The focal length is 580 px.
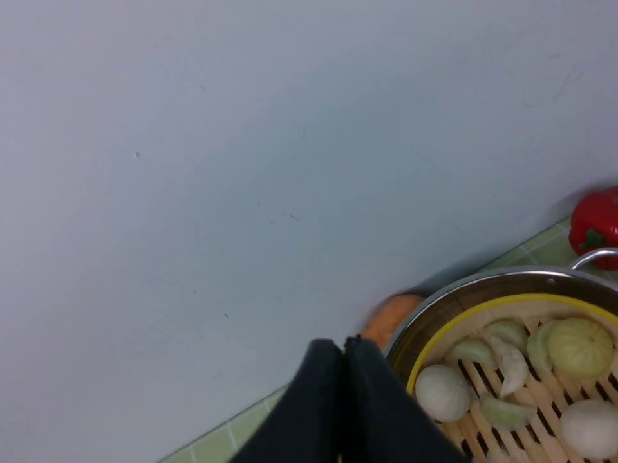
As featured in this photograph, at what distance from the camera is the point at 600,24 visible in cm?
41.3

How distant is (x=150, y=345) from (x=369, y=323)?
0.223 meters

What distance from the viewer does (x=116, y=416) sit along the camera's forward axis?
1.644 feet

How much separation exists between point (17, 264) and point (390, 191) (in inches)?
10.07

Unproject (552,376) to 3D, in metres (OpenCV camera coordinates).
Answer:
(0.206, 0.123, 0.487)

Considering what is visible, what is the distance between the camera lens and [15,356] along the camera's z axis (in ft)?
1.305

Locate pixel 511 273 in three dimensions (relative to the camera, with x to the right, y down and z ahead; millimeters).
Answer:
(183, 38, 520)

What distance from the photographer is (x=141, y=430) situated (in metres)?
0.537

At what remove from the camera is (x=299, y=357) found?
564 millimetres

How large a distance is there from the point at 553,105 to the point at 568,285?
15.8 centimetres

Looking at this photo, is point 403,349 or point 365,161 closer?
point 365,161

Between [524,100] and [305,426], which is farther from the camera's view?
[524,100]

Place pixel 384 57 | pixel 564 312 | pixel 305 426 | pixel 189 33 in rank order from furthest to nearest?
pixel 564 312 → pixel 384 57 → pixel 189 33 → pixel 305 426

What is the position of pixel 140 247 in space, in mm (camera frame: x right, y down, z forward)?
(-107, 11, 375)

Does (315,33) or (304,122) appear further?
(304,122)

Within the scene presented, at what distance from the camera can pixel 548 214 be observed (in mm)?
576

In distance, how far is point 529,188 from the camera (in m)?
0.527

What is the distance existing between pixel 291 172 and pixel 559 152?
26.1 cm

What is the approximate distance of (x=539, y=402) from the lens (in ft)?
1.586

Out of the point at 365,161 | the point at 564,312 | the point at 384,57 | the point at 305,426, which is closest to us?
the point at 305,426

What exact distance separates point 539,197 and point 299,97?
11.88 inches

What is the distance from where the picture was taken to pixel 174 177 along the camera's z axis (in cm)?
34.7

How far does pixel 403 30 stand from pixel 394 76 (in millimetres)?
30
